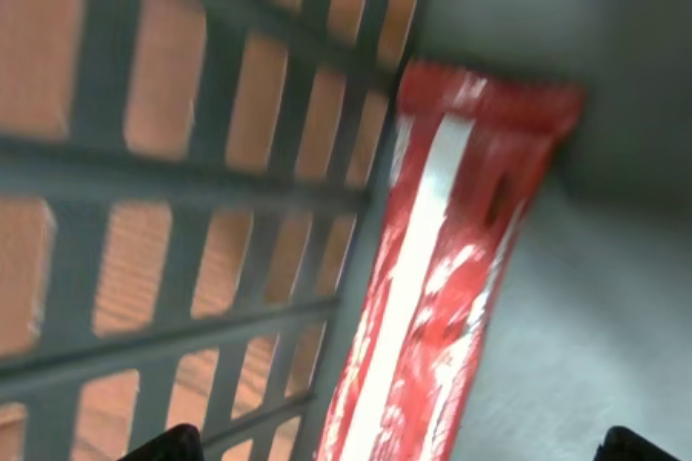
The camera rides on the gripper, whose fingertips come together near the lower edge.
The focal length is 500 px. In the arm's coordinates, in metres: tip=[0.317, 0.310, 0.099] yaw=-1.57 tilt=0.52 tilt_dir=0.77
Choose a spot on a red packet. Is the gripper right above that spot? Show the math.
Red packet: pixel (486, 125)
Going straight down, the gripper lands at: (475, 364)
Offset right in the picture ≈ 0.003 m
Offset up in the picture ≈ 0.075 m
Picture right, in the arm's axes = (cos(yaw), sin(yaw)) = (cos(-1.57), sin(-1.57)) = (0.001, -1.000)
Picture up, in the arm's axes = (-sin(yaw), cos(yaw)) = (1.000, 0.001)
Move = offset right · picture right + offset up · picture up = 0.003 · (0.001, -1.000) + 0.075 · (1.000, 0.001) = (0.075, -0.003) m
Target = tip + move = (0.317, 0.310) + (0.075, -0.003) = (0.392, 0.307) m
Length of the move = √(0.075² + (-0.003)²) = 0.075 m
Lined up (within 0.02 m)? 0.075 ≥ 0.02, so no
